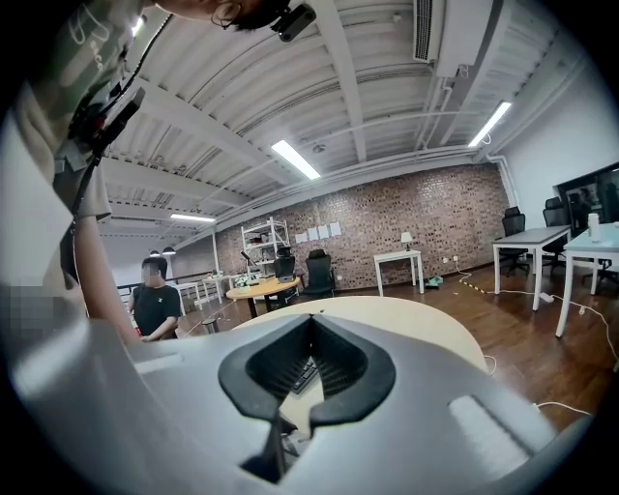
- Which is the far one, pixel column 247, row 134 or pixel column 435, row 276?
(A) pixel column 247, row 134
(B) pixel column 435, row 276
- B
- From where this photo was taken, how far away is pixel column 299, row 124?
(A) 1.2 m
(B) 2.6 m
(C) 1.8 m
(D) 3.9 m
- C
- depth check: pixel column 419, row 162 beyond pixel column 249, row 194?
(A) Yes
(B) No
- B
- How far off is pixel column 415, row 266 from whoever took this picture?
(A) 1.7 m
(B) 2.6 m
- B
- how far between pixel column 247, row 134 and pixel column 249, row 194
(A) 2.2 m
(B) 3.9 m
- A
